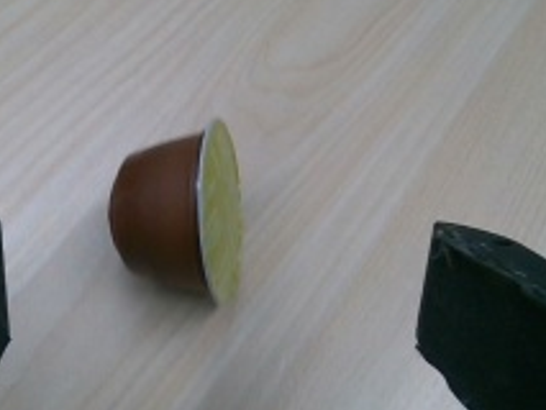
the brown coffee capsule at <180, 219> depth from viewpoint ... 14.7 cm
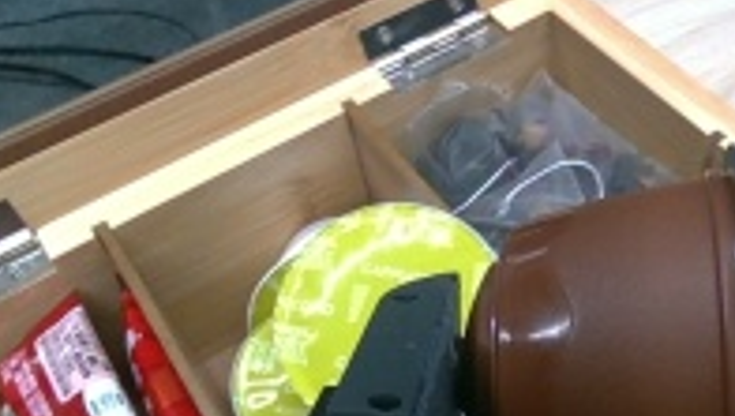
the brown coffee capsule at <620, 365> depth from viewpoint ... 7.9 cm
